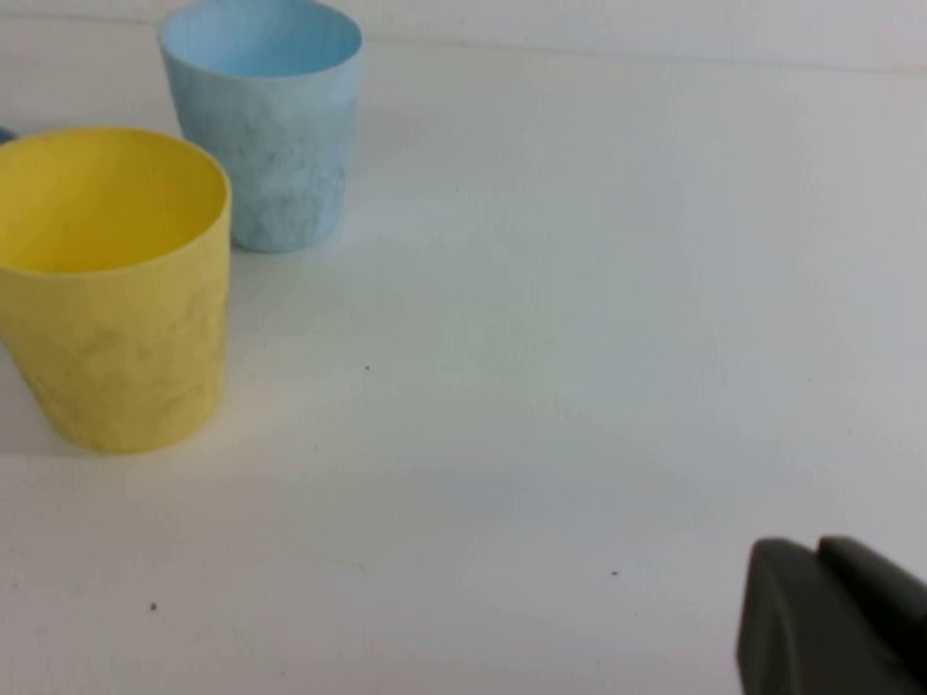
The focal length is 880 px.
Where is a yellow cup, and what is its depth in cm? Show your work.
Position in the image: (113, 213)
Edge pixels: (115, 128), (115, 451)
Apparent size = 451 - 128 = 323 px
Physical size ≈ 10.3 cm
Depth = focal length × physical size / apparent size = 880 × 10.3 / 323 = 28.1 cm
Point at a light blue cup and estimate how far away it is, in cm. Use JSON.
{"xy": [287, 49], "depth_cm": 37.5}
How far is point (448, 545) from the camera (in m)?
0.28
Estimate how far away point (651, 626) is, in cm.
26.7
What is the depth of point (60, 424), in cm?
28.8
